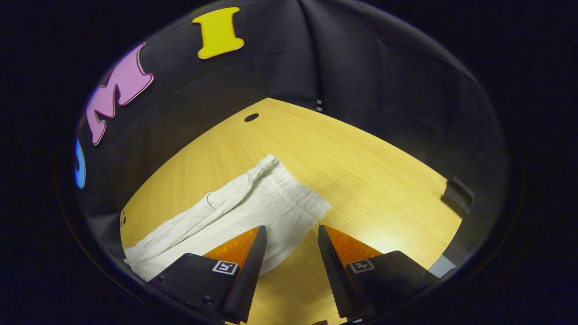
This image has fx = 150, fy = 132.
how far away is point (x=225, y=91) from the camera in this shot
441 millimeters.
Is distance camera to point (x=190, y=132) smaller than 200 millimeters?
No.
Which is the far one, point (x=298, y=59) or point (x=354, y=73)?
Point (x=298, y=59).
